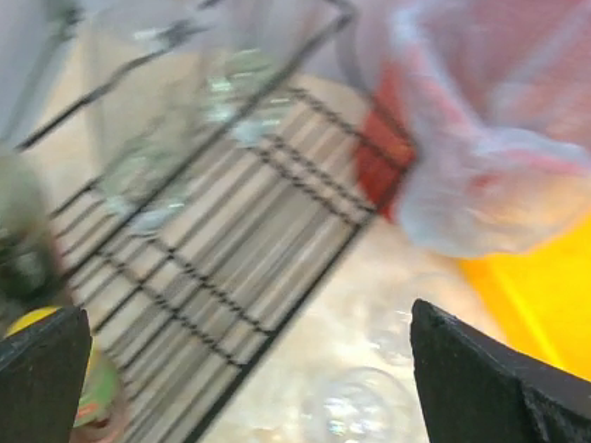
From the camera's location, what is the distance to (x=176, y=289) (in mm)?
552

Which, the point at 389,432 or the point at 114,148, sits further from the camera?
the point at 389,432

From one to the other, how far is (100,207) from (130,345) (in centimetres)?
15.2

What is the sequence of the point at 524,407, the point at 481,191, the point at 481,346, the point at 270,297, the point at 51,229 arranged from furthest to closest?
the point at 270,297, the point at 481,191, the point at 51,229, the point at 481,346, the point at 524,407

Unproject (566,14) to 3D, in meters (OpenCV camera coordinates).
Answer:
(0.271, -0.207, 0.586)

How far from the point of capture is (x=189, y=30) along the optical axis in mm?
278

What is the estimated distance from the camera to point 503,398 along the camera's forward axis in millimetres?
95

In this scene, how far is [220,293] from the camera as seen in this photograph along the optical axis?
0.561 m

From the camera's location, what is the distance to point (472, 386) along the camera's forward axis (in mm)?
108

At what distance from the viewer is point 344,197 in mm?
658

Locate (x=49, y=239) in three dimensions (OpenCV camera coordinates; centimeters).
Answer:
(-12.2, 0.9, 26.2)

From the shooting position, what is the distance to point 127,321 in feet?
1.722

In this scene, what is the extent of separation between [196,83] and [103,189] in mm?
128

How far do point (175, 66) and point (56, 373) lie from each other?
0.643ft

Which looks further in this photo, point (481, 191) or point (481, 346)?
point (481, 191)

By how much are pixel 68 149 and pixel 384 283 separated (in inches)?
15.15

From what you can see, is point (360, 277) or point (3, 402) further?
point (360, 277)

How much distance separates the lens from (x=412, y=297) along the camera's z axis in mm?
630

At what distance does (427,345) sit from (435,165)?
0.356 m

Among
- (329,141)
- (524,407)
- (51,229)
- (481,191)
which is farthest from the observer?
(329,141)

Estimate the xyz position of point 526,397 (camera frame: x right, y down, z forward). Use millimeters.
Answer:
(36, 28, 88)

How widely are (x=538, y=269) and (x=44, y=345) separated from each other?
0.677m

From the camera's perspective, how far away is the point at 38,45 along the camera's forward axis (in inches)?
26.19
